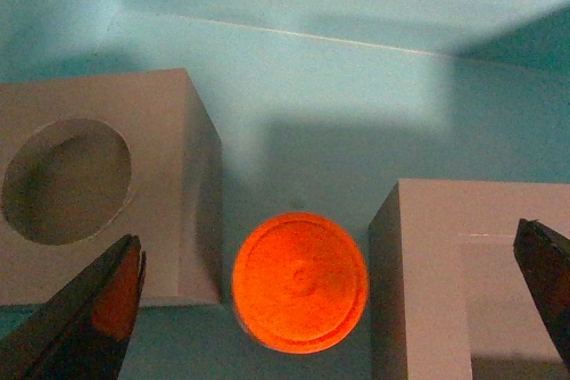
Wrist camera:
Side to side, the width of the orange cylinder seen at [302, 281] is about 0.05 metres.
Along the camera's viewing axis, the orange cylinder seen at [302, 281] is 0.16 metres out.
